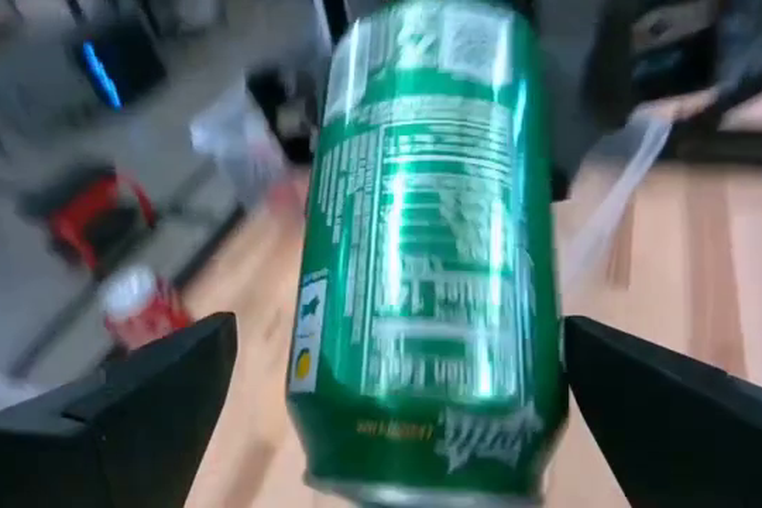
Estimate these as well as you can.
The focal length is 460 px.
The separation between the fingertips and the can measures 3 cm.
